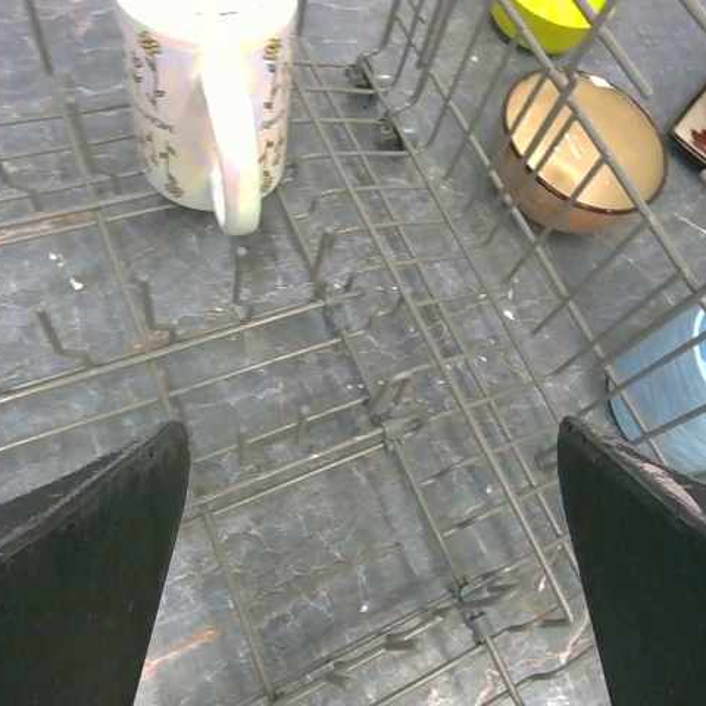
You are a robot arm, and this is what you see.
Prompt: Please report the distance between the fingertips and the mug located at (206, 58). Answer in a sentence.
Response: The fingertips are 21.9 cm from the mug located at (206, 58).

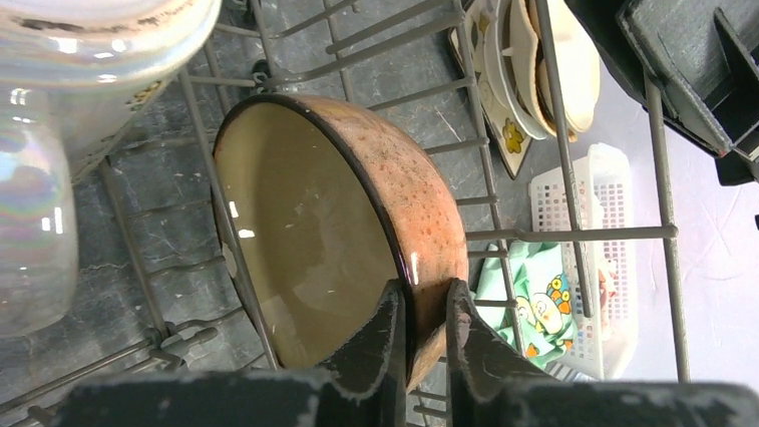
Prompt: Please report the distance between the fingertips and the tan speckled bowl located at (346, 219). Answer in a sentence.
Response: The fingertips are 5.9 cm from the tan speckled bowl.

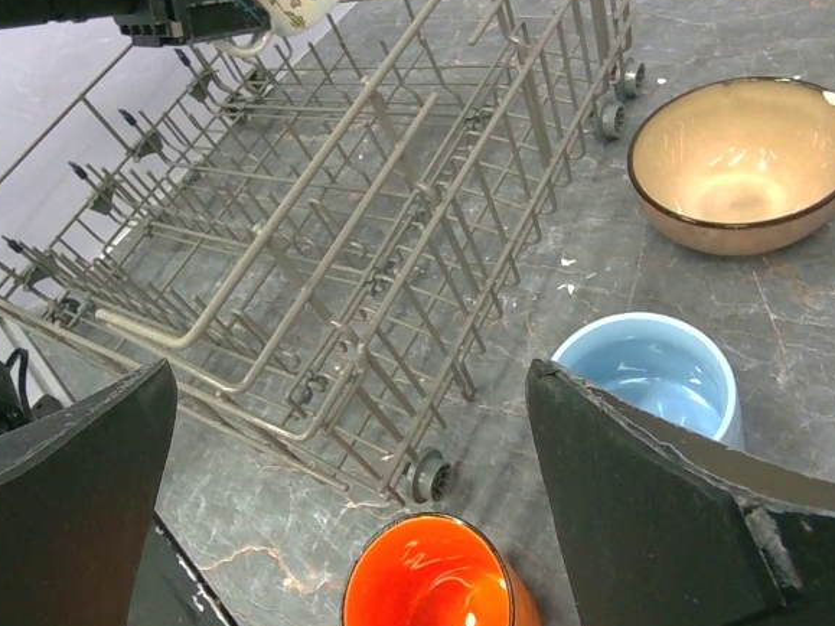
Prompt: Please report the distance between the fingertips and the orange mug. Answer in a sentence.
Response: The fingertips are 24.7 cm from the orange mug.

